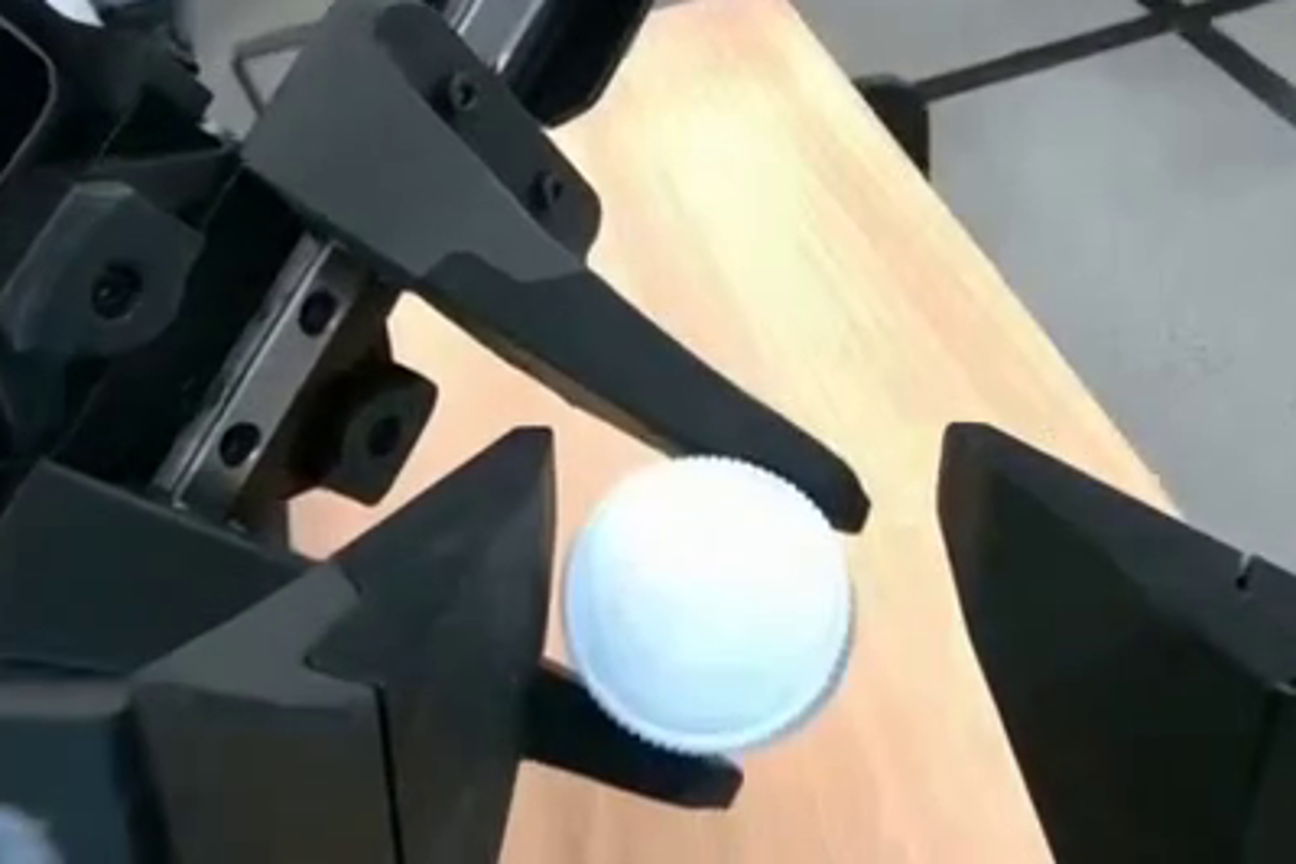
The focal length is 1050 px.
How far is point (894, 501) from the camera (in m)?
0.242
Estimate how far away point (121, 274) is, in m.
0.130
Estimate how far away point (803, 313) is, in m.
0.286
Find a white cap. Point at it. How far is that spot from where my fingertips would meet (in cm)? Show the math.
Where the fingertips would meet: at (746, 464), depth ≈ 10.9 cm
White cap: at (706, 605), depth ≈ 9.6 cm
Ahead = object depth − fingertip depth = 9.6 − 10.9 = -1.3 cm
Right of the fingertips ≈ -0.5 cm
Down from the fingertips ≈ 1.1 cm
Total distance = √(ahead² + right² + down²) = √((-1.3)² + (-0.5)² + 1.1²) = 1.8 cm
